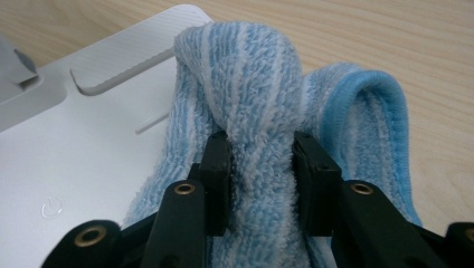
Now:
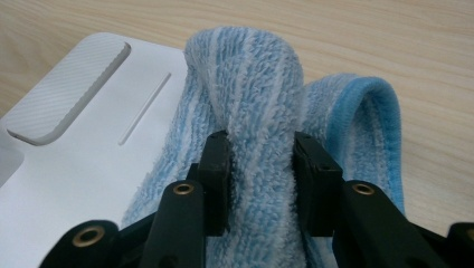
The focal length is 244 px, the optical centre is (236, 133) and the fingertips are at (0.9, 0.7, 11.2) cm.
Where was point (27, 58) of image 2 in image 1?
[68, 13]
